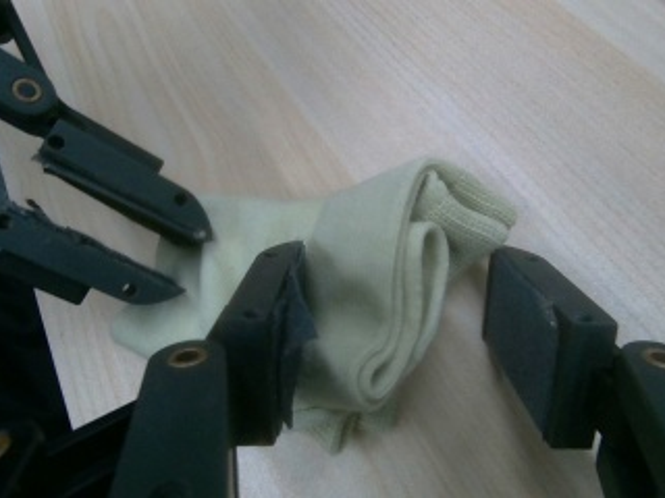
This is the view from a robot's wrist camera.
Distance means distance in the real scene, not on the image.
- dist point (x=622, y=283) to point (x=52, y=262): 5.0 inches
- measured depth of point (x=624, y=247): 4.1 inches
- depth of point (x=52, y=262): 3.7 inches
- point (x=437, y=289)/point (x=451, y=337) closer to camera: point (x=437, y=289)
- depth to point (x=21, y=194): 7.0 inches
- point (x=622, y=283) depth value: 4.0 inches
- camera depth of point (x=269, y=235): 4.5 inches
